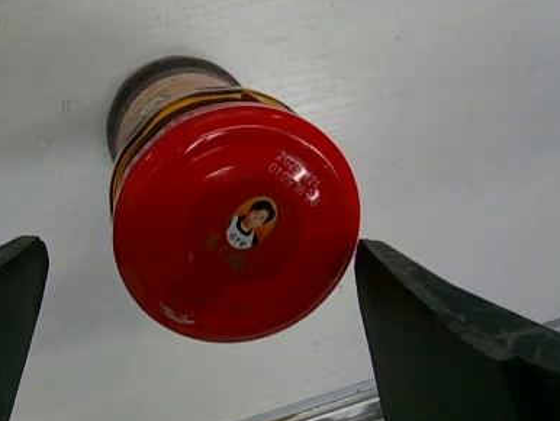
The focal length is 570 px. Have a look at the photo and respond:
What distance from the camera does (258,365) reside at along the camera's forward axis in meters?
0.328

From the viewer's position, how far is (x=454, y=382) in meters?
0.092

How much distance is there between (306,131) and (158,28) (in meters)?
0.137

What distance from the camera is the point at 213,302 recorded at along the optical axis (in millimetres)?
148

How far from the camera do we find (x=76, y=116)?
9.90 inches

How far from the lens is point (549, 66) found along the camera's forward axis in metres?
0.315

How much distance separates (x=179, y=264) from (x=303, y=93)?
0.522 feet

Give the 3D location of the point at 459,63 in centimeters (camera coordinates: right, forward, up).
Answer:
(9.1, 29.9, 7.6)

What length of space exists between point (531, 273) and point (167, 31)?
0.851 ft

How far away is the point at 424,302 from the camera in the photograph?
0.339ft

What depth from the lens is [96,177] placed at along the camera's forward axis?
264 mm

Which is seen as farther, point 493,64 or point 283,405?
point 283,405

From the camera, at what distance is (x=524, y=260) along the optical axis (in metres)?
0.357

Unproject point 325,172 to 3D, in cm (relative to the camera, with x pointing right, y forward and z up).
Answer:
(1.1, 14.6, 1.0)

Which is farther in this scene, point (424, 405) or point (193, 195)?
point (193, 195)

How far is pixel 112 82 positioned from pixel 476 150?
0.196 meters

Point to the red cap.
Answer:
(237,219)

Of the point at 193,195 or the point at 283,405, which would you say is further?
the point at 283,405
